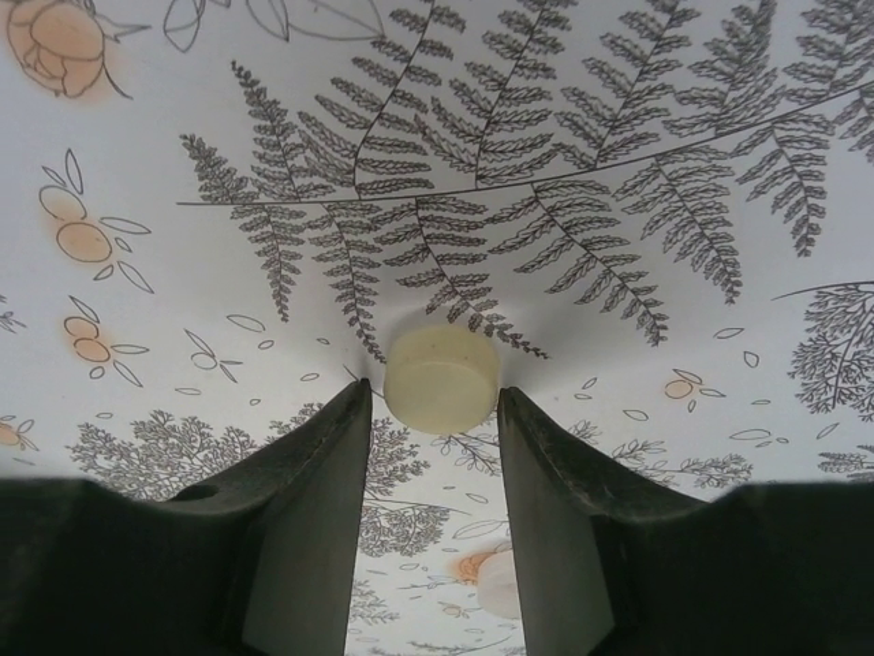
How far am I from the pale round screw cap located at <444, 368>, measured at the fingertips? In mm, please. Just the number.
18

